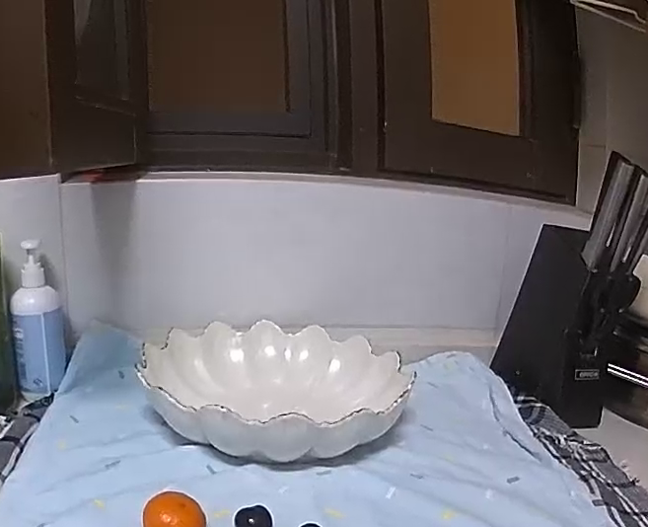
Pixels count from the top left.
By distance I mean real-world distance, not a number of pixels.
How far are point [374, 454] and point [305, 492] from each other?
4.1 in.
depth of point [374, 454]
22.3 in.
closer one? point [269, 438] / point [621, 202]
Point [269, 438].
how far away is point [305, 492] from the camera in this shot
19.1 in.
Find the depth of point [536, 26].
34.7 in.
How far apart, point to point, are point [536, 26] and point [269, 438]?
30.4 in.
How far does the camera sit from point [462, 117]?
34.5 in.
